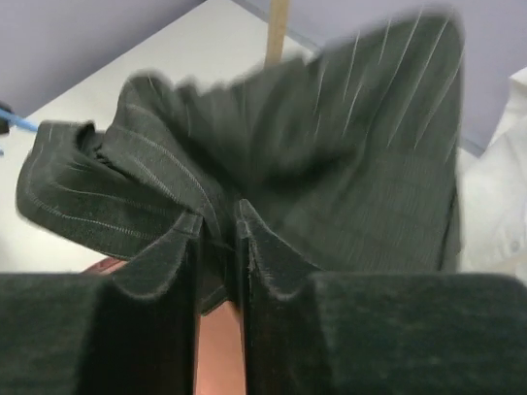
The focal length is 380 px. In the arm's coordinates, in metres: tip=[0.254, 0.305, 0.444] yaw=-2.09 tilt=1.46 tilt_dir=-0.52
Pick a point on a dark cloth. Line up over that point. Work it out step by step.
Dark cloth: at (336, 143)
Where the gripper would land: (237, 347)
Gap right in the picture ~ 0.060 m
Gap up in the picture ~ 0.052 m
Picture right, in the arm's axes = (cos(yaw), sin(yaw)) = (cos(-2.09), sin(-2.09)) = (-0.496, -0.868)
Picture up, in the arm's axes = (-sin(yaw), cos(yaw)) = (0.868, -0.496)
Move = gap right * picture right + gap up * picture up = 0.060 * (-0.496, -0.868) + 0.052 * (0.868, -0.496) = (0.015, -0.078) m
New position = tip + move = (0.254, 0.305) + (0.015, -0.078) = (0.269, 0.227) m
Distance to move = sqrt(0.015**2 + (-0.078)**2) = 0.079 m
Lined up before moving (within 0.02 m)? 0.079 >= 0.02, so no
